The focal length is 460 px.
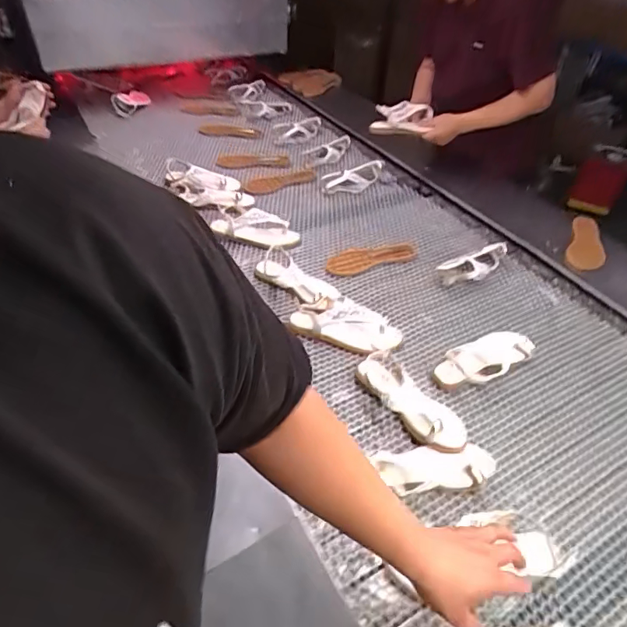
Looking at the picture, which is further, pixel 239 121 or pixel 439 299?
pixel 239 121

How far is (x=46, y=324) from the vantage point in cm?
14.7

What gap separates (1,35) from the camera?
6.771 ft

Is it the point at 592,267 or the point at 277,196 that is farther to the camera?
the point at 277,196

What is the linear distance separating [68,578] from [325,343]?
828 millimetres

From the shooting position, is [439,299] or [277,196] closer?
[439,299]

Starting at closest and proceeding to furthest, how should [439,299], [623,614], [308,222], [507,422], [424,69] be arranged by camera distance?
[623,614], [507,422], [439,299], [308,222], [424,69]

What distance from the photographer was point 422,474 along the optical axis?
0.728 meters

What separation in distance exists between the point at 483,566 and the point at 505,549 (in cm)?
6.5

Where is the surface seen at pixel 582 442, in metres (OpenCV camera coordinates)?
(0.475, 0.227, 0.816)

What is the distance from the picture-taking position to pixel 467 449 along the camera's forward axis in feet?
2.509

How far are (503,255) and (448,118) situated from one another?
1.694ft

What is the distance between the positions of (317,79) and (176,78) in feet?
2.176

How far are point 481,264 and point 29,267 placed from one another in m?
1.067

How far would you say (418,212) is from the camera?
1412 mm

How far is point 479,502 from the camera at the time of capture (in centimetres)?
72.5

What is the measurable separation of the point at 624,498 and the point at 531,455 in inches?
5.58

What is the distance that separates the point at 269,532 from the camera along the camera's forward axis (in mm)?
641

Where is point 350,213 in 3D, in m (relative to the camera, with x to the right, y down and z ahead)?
(0.119, -0.320, 1.481)

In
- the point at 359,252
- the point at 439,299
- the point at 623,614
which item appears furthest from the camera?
the point at 359,252

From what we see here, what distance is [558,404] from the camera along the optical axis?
876mm

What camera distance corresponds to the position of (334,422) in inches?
18.22

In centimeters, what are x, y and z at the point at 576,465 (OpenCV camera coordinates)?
(44.4, 25.6, 78.0)
